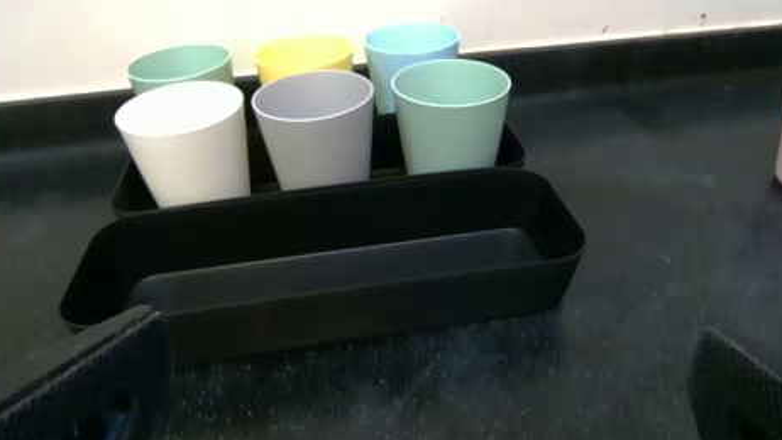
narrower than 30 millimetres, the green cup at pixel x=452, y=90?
No.
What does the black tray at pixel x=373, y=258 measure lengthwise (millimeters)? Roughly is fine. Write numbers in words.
Two hundred sixty-two millimetres.
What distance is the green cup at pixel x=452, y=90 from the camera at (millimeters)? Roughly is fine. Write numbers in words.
Three hundred seventy-six millimetres.
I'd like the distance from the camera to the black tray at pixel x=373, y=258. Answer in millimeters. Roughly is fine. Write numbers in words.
Three hundred forty-two millimetres.
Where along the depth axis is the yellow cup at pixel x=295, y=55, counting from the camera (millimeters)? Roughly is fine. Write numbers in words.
Four hundred twenty-eight millimetres.
